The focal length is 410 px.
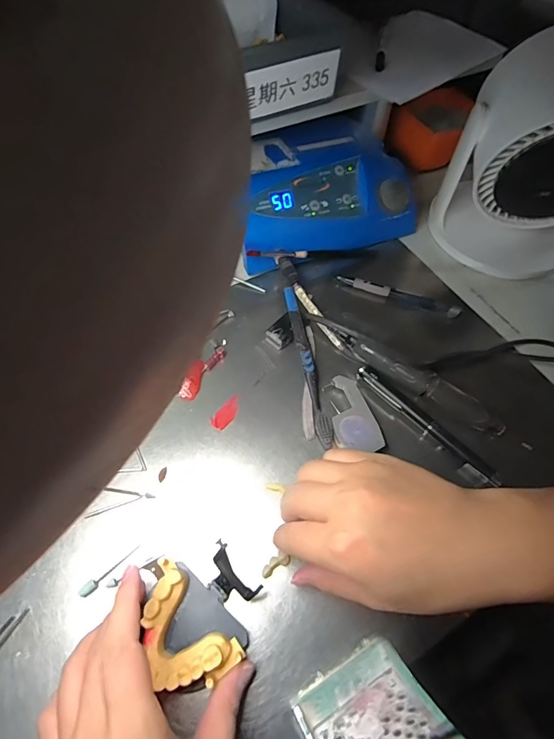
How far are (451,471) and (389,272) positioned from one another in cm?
24.1

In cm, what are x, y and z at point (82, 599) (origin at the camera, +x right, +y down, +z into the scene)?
(-13.7, 16.2, 28.5)

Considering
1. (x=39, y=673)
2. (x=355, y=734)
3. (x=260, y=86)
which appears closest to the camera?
(x=355, y=734)

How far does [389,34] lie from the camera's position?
47.6 cm

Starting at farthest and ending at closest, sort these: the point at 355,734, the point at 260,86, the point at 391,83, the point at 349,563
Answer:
the point at 391,83
the point at 260,86
the point at 355,734
the point at 349,563

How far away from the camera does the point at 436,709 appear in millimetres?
235

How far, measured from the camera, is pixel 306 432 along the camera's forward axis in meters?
0.358

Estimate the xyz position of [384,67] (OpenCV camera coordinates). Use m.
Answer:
(0.117, -0.330, 0.439)

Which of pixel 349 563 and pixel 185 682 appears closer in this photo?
pixel 349 563

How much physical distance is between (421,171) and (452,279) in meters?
0.199

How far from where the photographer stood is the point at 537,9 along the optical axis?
572 mm

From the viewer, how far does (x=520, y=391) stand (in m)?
0.388

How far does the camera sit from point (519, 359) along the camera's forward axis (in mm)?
415

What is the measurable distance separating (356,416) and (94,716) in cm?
25.5

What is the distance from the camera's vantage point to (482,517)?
8.78 inches

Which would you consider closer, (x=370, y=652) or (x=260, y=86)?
(x=370, y=652)

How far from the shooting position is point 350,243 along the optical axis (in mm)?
477

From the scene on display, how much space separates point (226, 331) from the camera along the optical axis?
41.7cm

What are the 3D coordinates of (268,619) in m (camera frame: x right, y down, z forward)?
(-0.006, 0.174, 0.284)

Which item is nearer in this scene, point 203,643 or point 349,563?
point 349,563

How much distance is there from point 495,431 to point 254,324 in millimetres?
246

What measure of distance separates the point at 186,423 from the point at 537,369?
13.76 inches

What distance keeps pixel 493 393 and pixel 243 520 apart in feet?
0.835
